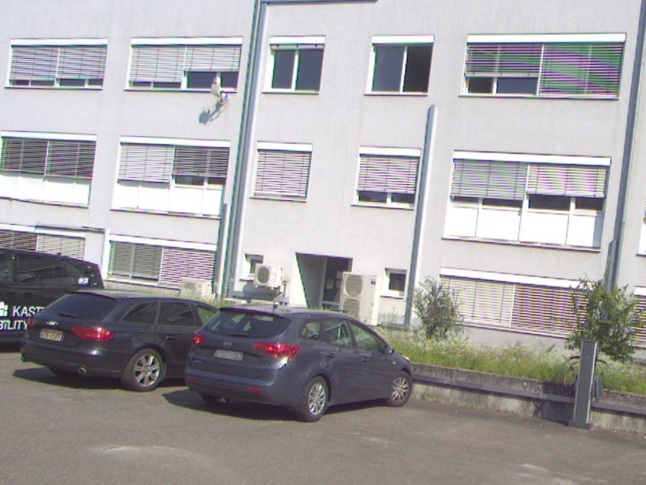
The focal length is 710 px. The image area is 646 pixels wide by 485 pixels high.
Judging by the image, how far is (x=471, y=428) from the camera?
10358mm

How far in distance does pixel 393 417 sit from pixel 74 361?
4.53m

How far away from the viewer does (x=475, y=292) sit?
18782 mm

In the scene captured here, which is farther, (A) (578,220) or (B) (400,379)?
(A) (578,220)

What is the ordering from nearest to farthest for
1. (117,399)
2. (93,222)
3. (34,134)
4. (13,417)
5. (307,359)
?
(13,417) → (307,359) → (117,399) → (93,222) → (34,134)

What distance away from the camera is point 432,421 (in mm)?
10759

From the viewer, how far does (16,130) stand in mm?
27790

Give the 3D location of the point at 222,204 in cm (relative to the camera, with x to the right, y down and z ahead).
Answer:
(-295, -106, 2340)

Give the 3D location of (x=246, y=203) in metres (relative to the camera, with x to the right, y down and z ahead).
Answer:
(-2.18, -1.08, 22.70)

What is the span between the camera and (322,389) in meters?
9.90

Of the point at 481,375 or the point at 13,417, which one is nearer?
the point at 13,417

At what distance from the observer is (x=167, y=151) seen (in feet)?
80.6

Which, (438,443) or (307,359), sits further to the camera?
(307,359)

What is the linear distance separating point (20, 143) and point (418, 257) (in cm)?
1651

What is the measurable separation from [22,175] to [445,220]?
51.5ft

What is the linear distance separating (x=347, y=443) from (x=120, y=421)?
2552 mm

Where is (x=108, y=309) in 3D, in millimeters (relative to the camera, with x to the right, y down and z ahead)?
(-2994, 960, 11075)

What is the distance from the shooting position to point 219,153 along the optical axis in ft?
85.8

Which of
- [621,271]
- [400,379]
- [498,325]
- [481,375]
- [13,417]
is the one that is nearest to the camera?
[13,417]

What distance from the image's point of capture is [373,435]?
9101 mm

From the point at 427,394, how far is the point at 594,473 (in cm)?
565

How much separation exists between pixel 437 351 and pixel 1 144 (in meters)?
19.9

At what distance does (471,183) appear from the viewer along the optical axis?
19.3 metres
